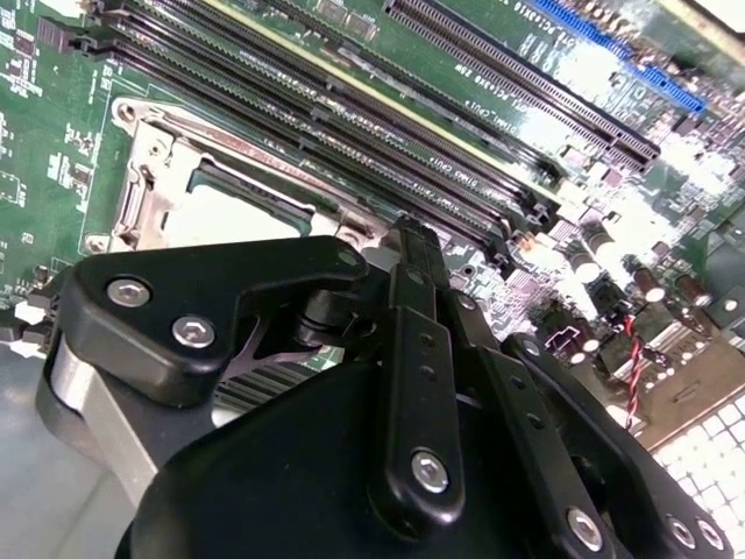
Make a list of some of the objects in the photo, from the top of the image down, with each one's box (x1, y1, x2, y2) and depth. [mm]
- green motherboard: [0, 0, 745, 335], 141 mm
- red black twisted wire: [625, 317, 644, 430], 151 mm

